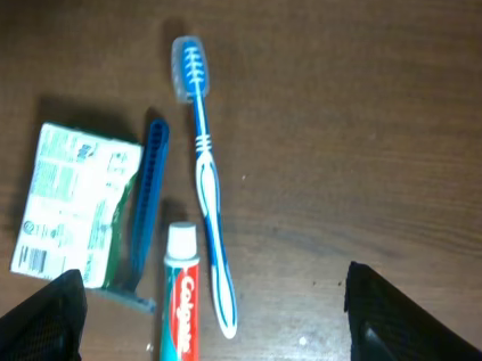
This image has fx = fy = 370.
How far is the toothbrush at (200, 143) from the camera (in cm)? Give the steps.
Actual size ≈ 19.1 cm
Edges: (183, 36), (233, 336)
Size in pixels = √((233 - 183)² + (336 - 36)²) = 304 px
Distance from the camera = focal length × actual size / size in pixels = 370 × 19.1 / 304 = 23.2 cm
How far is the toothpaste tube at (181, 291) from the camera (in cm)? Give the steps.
Actual size ≈ 1.9 cm
Edges: (165, 291), (197, 291)
Size in pixels = 197 - 165 = 32 px
Distance from the camera = focal length × actual size / size in pixels = 370 × 1.9 / 32 = 22.0 cm
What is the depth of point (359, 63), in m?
0.25
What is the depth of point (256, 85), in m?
0.24
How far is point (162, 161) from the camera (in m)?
0.23
